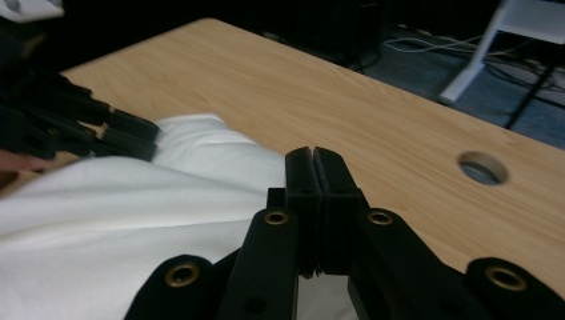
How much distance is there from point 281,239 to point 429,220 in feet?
0.795

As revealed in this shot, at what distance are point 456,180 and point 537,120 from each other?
4.805ft

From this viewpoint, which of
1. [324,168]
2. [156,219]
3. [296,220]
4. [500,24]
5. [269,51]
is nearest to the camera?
[296,220]

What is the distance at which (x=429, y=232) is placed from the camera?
9.98 inches

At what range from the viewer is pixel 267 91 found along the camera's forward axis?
1.335ft

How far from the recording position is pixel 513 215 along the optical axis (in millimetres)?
266

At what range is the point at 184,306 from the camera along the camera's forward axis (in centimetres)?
4.9

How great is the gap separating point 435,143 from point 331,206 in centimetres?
30.8

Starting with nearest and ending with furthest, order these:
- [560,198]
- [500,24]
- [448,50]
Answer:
[560,198] → [500,24] → [448,50]

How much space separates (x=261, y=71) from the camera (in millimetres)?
447

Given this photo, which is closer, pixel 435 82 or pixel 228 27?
pixel 228 27

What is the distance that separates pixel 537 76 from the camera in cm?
159.9

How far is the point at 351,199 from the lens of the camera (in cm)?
7.6

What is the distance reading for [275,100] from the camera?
391 millimetres

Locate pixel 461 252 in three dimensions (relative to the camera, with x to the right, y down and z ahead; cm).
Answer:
(15.0, 7.8, 24.1)

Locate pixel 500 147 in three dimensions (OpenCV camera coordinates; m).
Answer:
(0.252, -0.014, 0.331)

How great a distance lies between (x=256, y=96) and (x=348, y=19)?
4.251ft

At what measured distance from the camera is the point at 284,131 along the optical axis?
0.347 m

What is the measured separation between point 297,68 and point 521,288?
1.423ft

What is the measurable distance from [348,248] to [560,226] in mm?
296

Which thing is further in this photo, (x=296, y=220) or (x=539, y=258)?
(x=539, y=258)

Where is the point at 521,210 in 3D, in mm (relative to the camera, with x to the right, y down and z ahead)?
(225, 47, 270)
